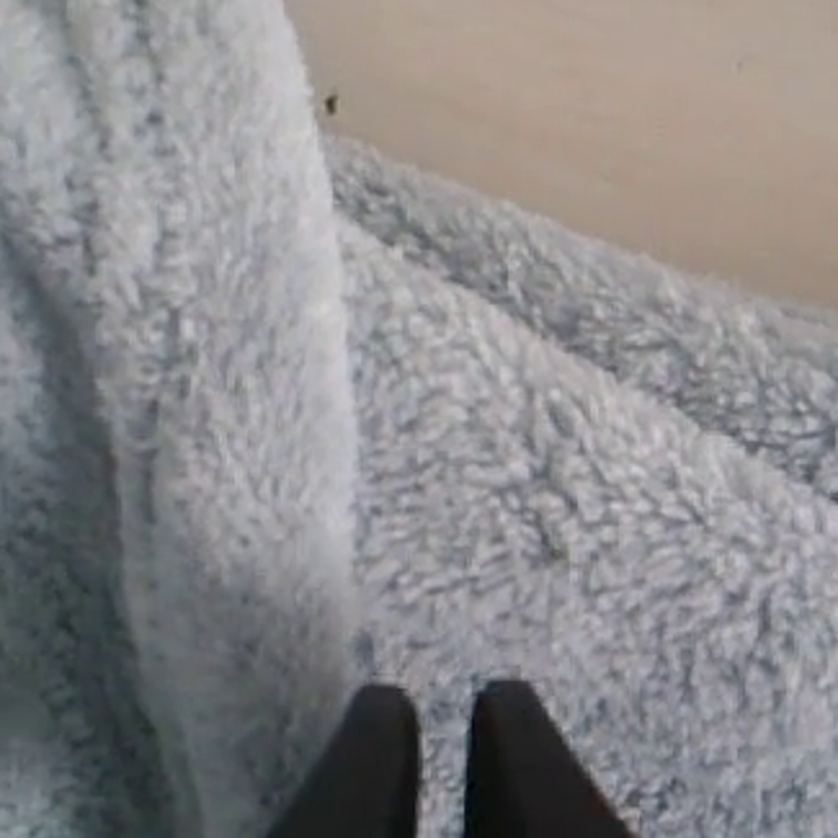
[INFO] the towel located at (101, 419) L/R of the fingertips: Left.
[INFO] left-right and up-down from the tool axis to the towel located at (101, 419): Left by 3.7 centimeters, then up by 2.6 centimeters.
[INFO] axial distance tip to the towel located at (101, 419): 2.8 centimeters.
